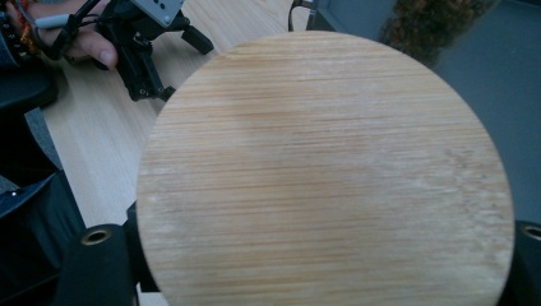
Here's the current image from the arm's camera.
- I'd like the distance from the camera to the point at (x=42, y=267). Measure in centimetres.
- About 27.3 centimetres from the camera.
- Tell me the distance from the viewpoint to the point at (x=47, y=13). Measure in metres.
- Somewhere near 0.285 metres.
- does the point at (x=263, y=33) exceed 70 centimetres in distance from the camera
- Nope
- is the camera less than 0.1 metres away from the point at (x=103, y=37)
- Nope
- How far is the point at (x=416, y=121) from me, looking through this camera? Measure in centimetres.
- The point at (x=416, y=121) sits about 6.6 centimetres away.
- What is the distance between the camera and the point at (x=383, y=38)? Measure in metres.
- Estimated at 0.243 metres.
